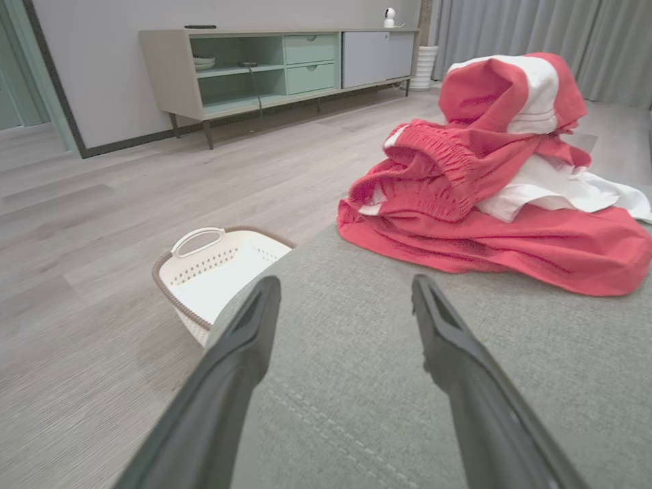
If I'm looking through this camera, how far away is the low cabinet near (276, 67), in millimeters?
The depth is 1800 millimeters.
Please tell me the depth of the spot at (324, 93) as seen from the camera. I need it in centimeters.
About 209.5 centimeters.
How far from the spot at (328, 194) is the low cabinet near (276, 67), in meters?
approx 0.968 meters
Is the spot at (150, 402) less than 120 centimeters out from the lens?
yes
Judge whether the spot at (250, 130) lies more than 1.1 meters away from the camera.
yes
